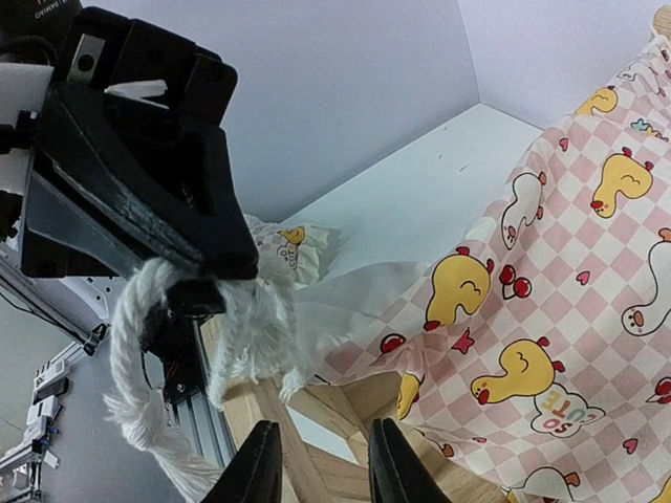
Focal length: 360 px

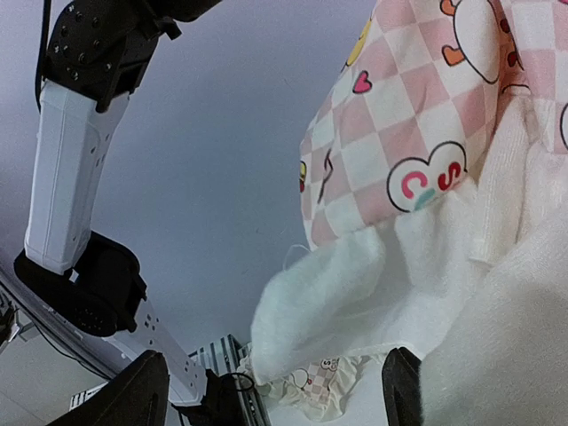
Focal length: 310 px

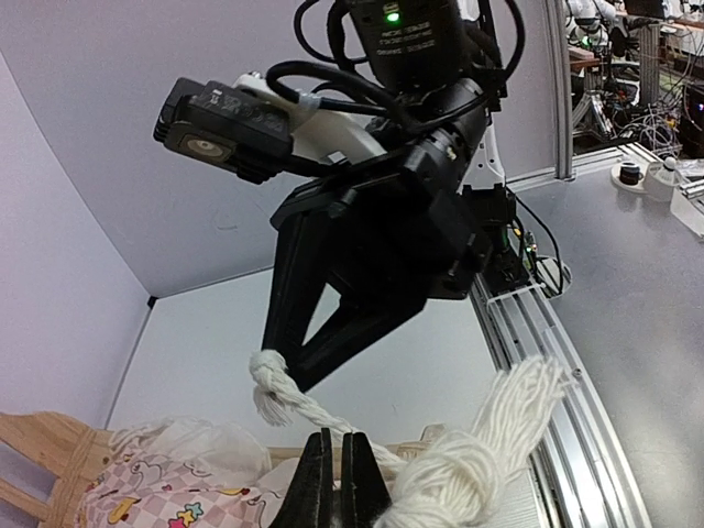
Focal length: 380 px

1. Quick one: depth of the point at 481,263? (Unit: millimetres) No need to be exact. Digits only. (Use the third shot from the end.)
177
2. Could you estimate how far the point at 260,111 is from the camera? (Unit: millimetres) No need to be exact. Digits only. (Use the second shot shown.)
469
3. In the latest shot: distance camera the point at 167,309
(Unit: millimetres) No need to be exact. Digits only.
824
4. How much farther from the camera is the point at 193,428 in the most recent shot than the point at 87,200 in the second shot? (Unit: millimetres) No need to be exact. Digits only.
191
